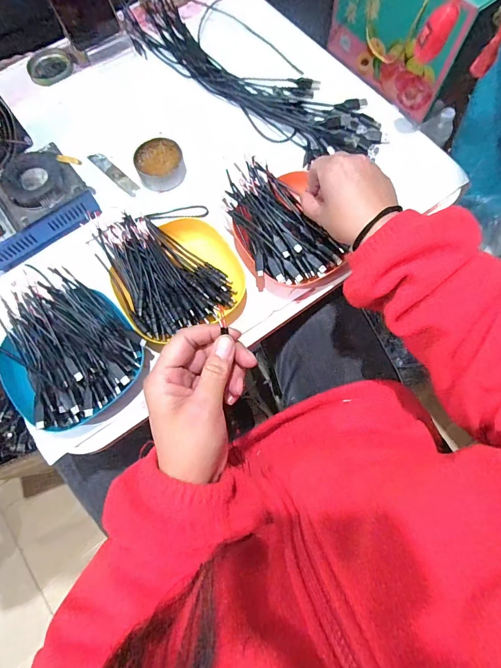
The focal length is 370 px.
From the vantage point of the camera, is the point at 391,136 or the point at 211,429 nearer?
the point at 211,429

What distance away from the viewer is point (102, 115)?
53.2cm

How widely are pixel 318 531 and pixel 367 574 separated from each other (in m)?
0.048

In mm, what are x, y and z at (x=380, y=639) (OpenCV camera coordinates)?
(66, 156, 188)

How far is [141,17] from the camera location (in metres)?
0.571

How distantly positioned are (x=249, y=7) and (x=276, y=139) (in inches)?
10.59

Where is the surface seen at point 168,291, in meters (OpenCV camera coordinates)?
(-0.089, -0.045, 0.398)

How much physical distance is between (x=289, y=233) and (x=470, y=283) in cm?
19.3

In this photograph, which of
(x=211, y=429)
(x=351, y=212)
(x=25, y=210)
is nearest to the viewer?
(x=211, y=429)

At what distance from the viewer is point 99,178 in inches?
19.45

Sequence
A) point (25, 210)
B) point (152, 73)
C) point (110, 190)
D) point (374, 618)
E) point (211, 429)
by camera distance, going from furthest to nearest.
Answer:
point (152, 73) > point (110, 190) > point (25, 210) > point (211, 429) > point (374, 618)

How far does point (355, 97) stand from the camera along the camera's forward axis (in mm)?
519

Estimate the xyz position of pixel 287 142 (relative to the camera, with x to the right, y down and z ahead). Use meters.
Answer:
(0.051, -0.260, 0.502)

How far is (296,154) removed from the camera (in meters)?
0.495

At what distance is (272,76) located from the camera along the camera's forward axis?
1.735ft

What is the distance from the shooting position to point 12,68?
0.562 meters

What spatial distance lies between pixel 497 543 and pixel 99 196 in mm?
526

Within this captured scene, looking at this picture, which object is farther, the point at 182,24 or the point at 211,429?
the point at 182,24

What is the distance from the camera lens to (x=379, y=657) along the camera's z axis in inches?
7.17

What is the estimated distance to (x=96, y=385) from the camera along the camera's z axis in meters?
0.381

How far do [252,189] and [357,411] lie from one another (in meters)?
0.291

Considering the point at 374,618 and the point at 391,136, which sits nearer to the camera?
the point at 374,618

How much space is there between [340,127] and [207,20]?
29.9 cm
